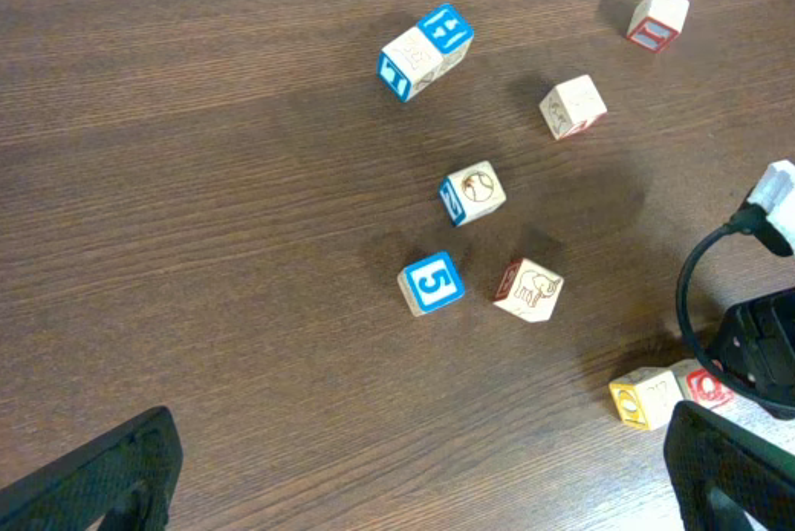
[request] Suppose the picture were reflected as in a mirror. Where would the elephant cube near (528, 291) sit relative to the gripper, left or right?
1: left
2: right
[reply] 1
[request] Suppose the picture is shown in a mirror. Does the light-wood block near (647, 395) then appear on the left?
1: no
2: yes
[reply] 2
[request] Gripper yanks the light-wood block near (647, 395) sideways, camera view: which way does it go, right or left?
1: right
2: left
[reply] 2
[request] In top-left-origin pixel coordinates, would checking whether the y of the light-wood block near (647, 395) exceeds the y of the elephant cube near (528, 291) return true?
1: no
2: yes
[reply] 2
